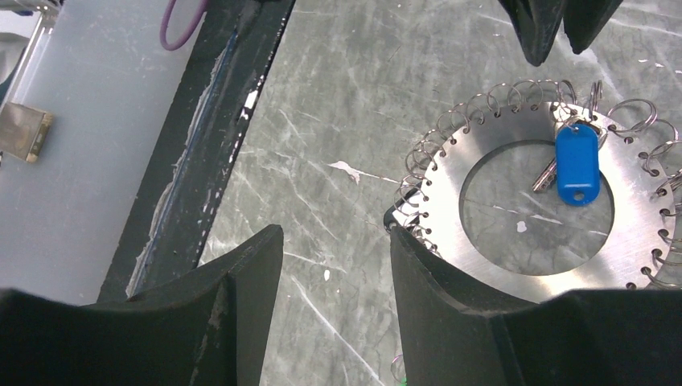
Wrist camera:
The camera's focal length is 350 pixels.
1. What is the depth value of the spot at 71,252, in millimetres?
417 millimetres
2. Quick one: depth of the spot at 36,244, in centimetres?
45 centimetres
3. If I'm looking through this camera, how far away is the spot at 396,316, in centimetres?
24 centimetres
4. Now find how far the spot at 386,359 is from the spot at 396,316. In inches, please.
1 inch
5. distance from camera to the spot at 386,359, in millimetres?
239 millimetres
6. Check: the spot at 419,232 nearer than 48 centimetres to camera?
yes
